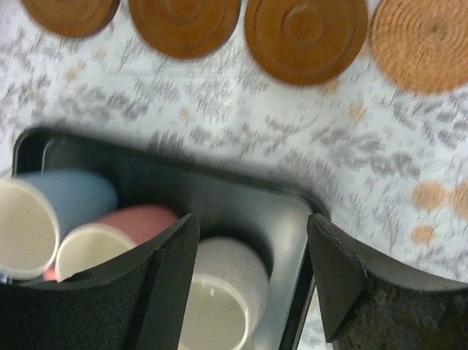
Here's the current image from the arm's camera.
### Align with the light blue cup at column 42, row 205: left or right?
left

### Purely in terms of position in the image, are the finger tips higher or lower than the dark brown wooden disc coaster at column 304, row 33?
lower

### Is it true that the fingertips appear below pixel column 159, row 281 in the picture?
no

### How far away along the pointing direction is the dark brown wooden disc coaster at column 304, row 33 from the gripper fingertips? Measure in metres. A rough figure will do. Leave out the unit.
0.20

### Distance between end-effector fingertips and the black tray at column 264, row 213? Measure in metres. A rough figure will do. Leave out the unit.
0.17

